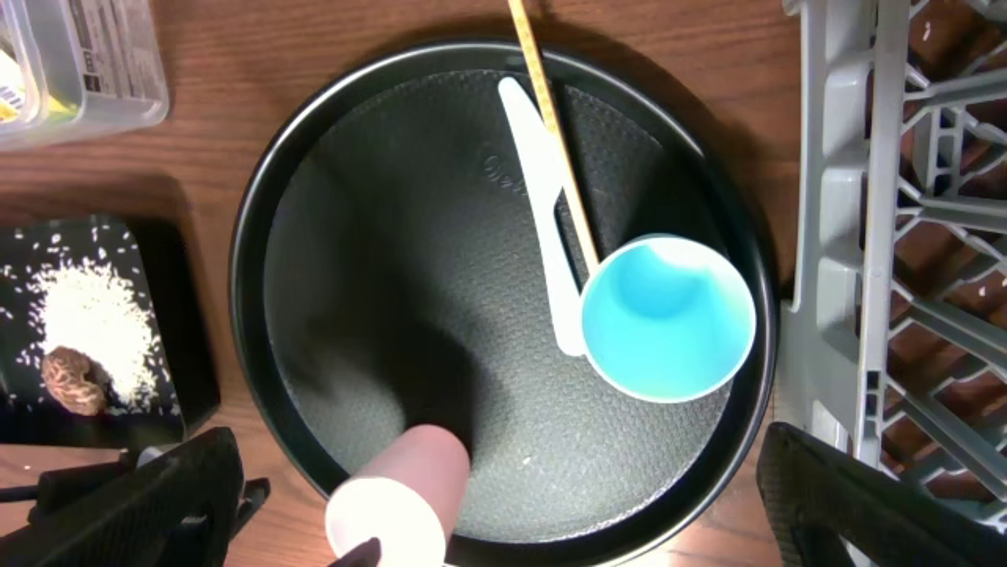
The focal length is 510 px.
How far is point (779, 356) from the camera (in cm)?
29.6
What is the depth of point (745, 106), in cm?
27.7
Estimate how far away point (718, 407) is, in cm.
31.4
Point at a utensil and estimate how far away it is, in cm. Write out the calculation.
Pixel: (532, 140)
Edge pixels: (520, 86), (581, 354)
Apparent span = √((581 - 520)² + (354 - 86)²) = 275 px
Physical span ≈ 16.7 cm
Distance = focal length · physical span / apparent span = 510 · 16.7 / 275 = 31.0 cm
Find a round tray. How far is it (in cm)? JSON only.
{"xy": [389, 307], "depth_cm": 35.7}
